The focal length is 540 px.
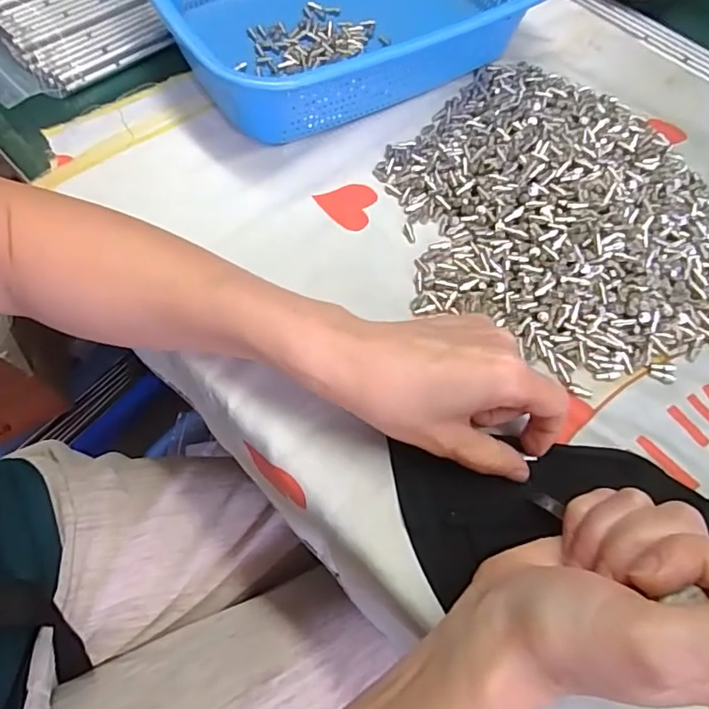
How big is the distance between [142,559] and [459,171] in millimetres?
383

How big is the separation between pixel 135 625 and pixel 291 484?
253 mm

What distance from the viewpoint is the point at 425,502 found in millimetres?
270

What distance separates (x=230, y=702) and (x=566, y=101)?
48.1cm

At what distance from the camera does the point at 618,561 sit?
205mm

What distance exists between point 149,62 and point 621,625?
1.502 feet

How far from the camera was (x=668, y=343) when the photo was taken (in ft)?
1.04

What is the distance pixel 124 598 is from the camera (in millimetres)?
436

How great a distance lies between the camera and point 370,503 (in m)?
0.27

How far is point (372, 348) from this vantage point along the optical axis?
0.25 metres

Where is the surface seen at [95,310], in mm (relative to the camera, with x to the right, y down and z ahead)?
(-134, -24, 272)

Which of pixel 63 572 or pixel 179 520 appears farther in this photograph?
pixel 179 520

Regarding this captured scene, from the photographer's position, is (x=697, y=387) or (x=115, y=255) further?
(x=697, y=387)

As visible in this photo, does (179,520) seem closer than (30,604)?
No

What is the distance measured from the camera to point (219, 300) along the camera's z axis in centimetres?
25.4

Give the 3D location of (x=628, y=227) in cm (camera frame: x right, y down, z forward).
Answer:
(17.0, -8.1, 33.3)

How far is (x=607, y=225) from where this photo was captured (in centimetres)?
33.2

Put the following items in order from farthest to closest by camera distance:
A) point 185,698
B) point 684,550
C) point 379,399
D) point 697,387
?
point 185,698
point 697,387
point 379,399
point 684,550

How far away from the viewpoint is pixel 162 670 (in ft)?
1.36

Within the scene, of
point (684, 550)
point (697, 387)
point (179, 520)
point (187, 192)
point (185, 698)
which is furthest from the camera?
point (179, 520)

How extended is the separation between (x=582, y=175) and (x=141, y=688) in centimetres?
46.1

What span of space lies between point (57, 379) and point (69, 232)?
0.59 metres

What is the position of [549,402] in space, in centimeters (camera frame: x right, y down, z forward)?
(8.6, 1.9, 24.7)
